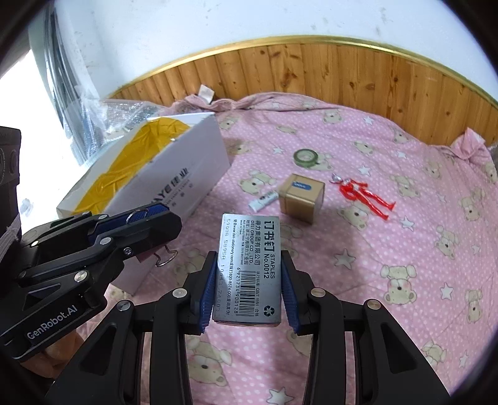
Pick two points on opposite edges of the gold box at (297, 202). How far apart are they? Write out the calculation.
Actual size ≈ 5.9 cm
Opposite edges: (293, 217), (307, 177)
Size in the image = √((307 − 293)² + (217 − 177)²) = 42 px
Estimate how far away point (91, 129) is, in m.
0.80
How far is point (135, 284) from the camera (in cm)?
23.9
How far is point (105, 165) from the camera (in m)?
0.34
